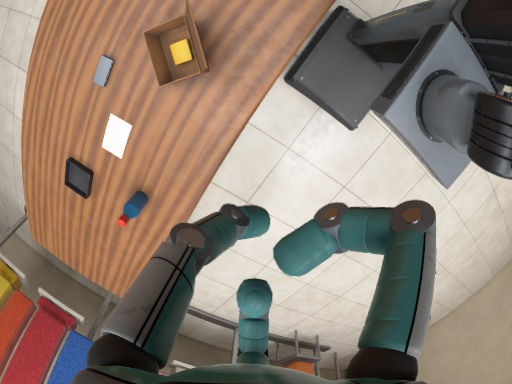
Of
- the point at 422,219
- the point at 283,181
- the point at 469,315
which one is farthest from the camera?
the point at 469,315

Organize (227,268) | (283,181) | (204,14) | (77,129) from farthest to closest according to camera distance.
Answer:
(227,268), (283,181), (77,129), (204,14)

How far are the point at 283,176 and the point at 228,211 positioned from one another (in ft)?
4.81

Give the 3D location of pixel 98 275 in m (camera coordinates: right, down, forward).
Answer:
(-0.909, 0.482, 1.066)

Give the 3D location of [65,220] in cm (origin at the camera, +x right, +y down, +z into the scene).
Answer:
(-93.0, 13.9, 86.1)

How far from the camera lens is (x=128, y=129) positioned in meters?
0.62

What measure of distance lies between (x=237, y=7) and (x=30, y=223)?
153.5 centimetres

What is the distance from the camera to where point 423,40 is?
1.104 ft

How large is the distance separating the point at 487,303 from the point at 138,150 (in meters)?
4.83

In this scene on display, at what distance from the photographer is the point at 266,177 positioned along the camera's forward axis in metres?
1.57

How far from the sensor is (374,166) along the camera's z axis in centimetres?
147.4

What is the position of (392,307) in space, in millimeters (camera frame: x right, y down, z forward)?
(34, 29, 46)

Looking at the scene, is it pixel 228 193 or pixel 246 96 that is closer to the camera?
pixel 246 96

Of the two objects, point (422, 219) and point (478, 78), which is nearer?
point (422, 219)

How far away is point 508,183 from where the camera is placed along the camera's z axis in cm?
141.2

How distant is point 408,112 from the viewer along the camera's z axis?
379mm

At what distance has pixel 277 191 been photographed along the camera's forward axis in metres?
1.62

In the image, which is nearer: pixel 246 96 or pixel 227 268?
pixel 246 96

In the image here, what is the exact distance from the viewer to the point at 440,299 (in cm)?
242.7

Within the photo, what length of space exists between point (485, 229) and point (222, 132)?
3.03 meters

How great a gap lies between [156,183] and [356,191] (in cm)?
136.8

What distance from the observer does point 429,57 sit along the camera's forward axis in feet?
1.03

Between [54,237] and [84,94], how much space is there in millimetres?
899
